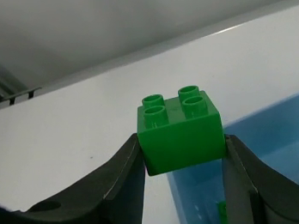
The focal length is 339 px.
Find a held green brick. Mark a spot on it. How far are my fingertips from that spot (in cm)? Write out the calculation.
Where the fingertips would meet: pixel (184, 144), depth ≈ 14.9 cm
Held green brick: pixel (178, 130), depth ≈ 12.5 cm
Forward = object depth - fingertip depth = 12.5 - 14.9 = -2.4 cm
Right of the fingertips ≈ -0.2 cm
Down from the fingertips ≈ -0.9 cm
Straight-line distance = sqrt(forward^2 + right^2 + down^2) = sqrt((-2.4)^2 + (-0.2)^2 + (-0.9)^2) = 2.6 cm
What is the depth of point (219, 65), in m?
0.36
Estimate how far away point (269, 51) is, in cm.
34.9
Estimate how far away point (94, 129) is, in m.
0.36
